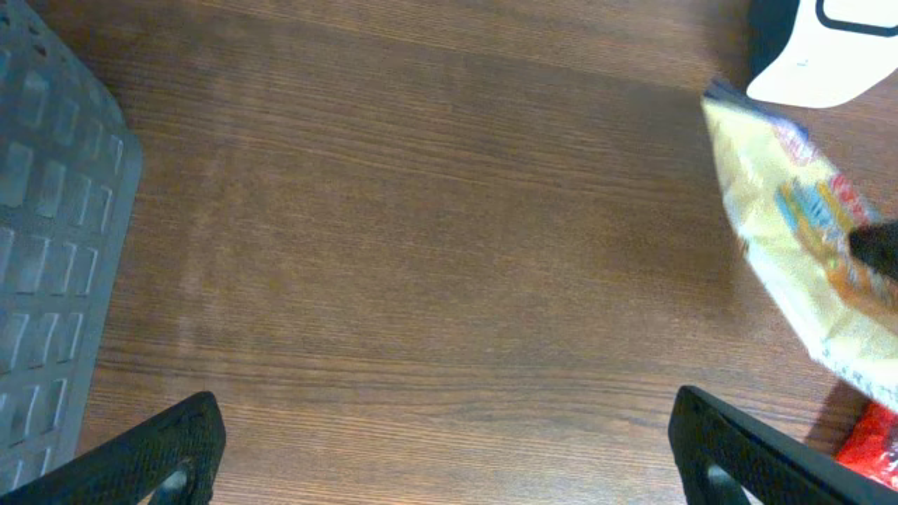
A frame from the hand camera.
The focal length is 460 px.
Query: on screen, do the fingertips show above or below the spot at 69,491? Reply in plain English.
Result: The fingertips appear above the spot at 69,491 in the image.
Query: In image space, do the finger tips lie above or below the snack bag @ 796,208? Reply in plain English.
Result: The finger tips appear below the snack bag @ 796,208 in the image.
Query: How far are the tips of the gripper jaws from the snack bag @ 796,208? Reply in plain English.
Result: Looks like 0.255 m.
